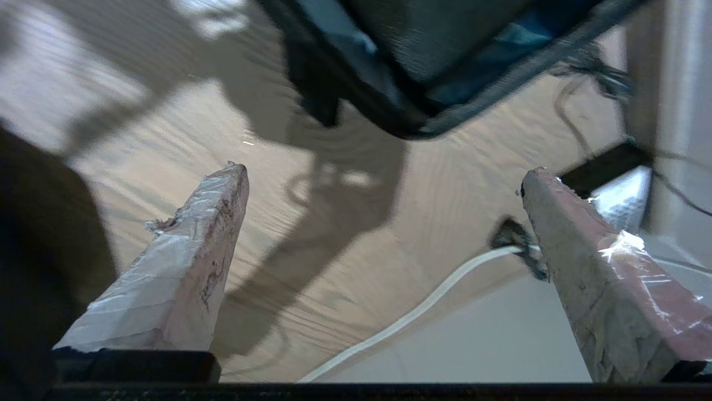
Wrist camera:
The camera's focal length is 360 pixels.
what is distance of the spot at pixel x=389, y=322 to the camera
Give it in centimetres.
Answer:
72.7 cm
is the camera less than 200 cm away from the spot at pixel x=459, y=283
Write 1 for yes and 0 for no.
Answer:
1
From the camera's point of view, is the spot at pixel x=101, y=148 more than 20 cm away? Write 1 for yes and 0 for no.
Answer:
1
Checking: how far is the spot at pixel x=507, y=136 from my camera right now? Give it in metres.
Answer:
0.485 m
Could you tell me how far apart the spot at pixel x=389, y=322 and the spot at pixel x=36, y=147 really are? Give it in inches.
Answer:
24.1 in
